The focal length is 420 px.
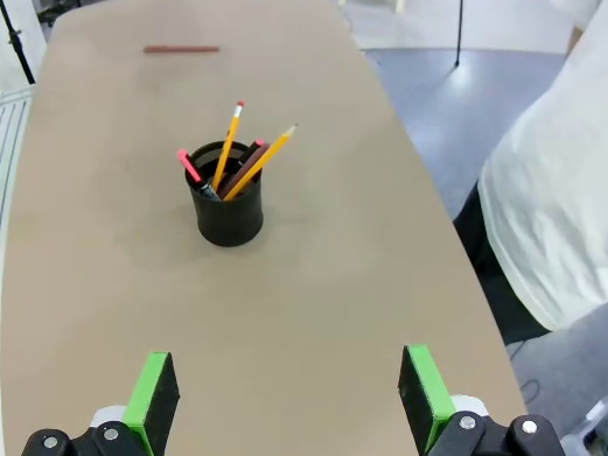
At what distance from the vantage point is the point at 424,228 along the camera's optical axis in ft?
1.763

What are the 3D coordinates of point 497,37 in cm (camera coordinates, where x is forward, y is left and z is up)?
(255.3, -136.5, 132.7)

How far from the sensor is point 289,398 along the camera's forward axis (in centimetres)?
41.7

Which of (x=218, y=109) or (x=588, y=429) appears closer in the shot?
(x=218, y=109)

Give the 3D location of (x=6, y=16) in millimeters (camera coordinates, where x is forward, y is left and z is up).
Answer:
(827, 780, 573)

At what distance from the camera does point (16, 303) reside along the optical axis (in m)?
0.439

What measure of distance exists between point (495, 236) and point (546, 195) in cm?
13.7

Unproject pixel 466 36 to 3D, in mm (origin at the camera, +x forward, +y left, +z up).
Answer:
(2497, -1092, 1274)

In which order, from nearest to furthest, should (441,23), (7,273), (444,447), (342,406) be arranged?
(444,447) < (342,406) < (7,273) < (441,23)

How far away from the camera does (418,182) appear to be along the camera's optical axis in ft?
1.892

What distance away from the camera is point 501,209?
2.082 feet

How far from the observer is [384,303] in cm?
48.0

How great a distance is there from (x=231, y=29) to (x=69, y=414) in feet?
2.287

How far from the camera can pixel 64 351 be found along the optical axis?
41.8 centimetres

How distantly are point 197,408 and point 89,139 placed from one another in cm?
42.9

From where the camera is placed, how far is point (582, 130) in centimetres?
45.3

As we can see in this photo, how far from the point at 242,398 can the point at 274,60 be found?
0.548m

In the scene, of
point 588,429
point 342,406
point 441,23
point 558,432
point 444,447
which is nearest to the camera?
point 444,447

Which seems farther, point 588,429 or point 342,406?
point 588,429

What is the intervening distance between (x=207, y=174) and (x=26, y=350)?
306 mm

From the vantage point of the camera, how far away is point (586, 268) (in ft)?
1.676

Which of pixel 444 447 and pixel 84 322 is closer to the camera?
pixel 444 447

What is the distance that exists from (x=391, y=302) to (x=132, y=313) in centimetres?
29.9
